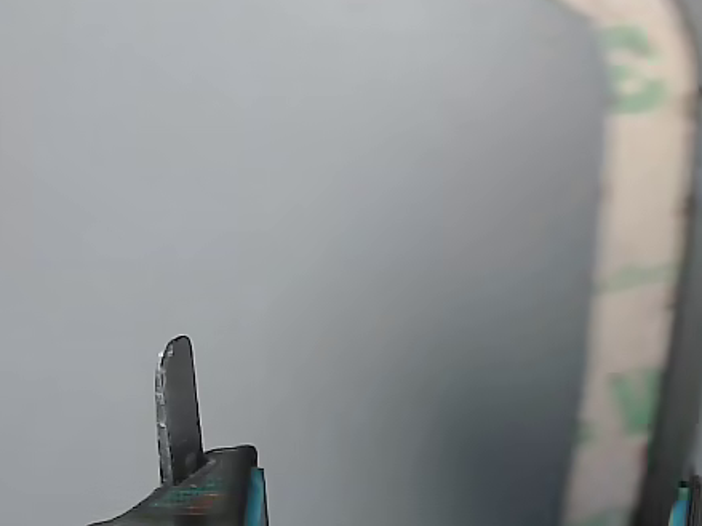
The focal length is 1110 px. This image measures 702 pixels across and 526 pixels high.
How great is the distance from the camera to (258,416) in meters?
0.182

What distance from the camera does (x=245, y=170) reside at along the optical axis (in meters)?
0.162

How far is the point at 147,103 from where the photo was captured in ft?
0.525

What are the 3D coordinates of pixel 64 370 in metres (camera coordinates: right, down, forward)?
(-0.050, 0.019, 0.186)

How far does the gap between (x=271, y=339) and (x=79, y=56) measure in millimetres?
54

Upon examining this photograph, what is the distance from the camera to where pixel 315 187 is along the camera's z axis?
0.532 ft

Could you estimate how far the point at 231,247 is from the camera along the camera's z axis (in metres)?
0.169

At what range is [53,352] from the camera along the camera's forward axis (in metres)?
0.185

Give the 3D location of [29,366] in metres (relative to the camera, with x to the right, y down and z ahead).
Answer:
(-0.057, 0.018, 0.188)

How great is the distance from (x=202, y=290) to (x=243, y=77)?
36 millimetres

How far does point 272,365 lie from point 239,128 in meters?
0.040

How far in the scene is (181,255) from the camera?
0.561 ft

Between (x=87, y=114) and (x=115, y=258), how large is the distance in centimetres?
2.5

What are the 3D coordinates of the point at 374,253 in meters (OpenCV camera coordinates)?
(0.004, -0.001, 0.166)

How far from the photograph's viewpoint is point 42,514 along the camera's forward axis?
202mm

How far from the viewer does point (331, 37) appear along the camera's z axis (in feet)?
0.493

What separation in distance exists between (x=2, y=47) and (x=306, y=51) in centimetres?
4.8

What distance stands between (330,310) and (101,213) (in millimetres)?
39
